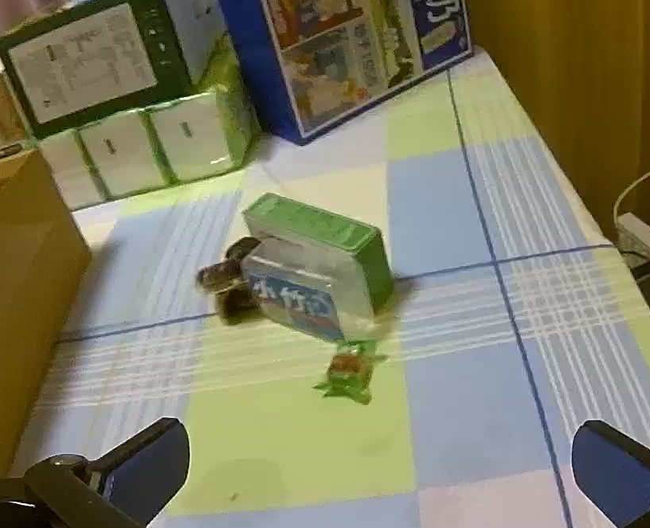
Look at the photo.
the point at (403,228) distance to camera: 487 mm.
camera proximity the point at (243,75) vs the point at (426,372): The point at (426,372).
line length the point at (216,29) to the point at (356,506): 595 mm.
